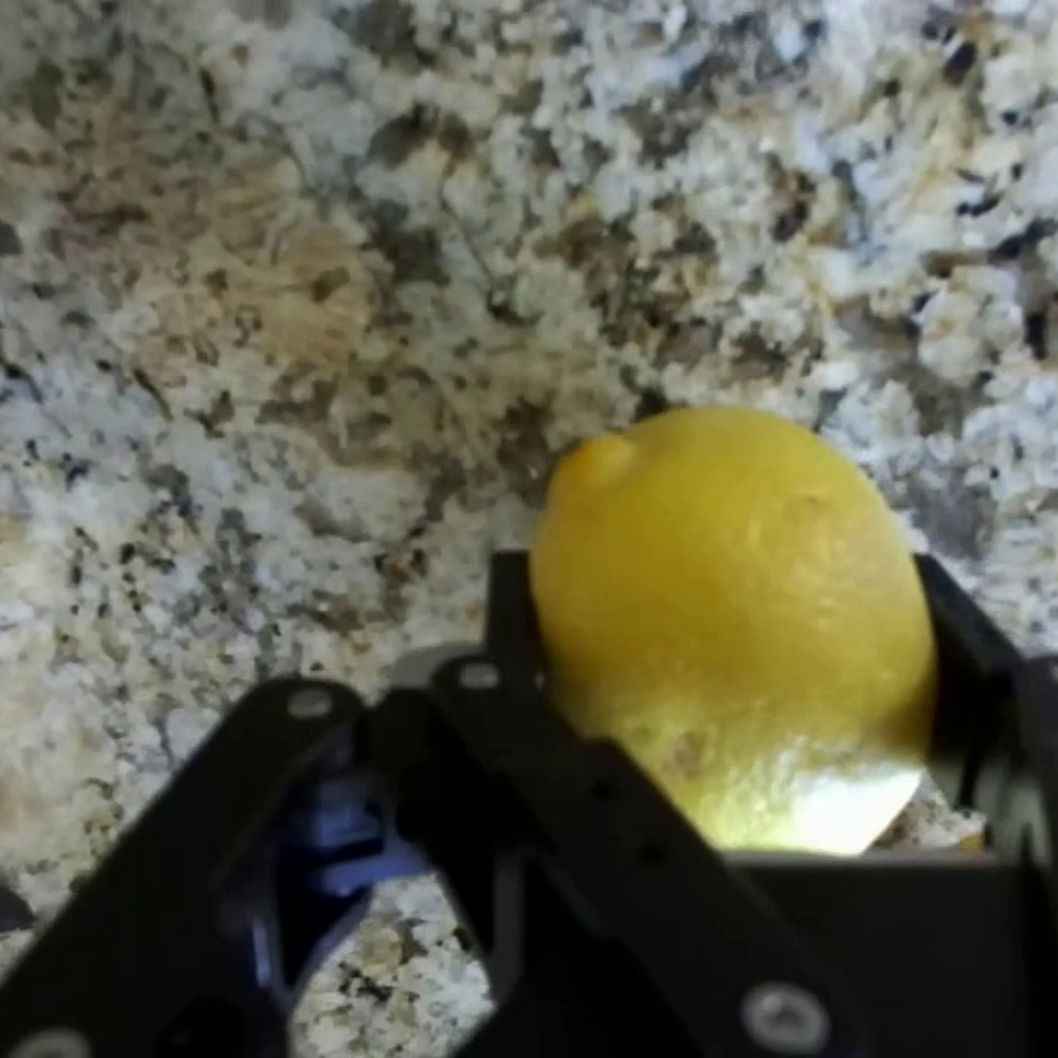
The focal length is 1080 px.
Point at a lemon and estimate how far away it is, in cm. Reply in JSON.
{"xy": [731, 607], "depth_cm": 13.2}
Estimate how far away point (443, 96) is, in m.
0.173
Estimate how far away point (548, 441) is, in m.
0.188
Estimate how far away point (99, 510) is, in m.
0.199
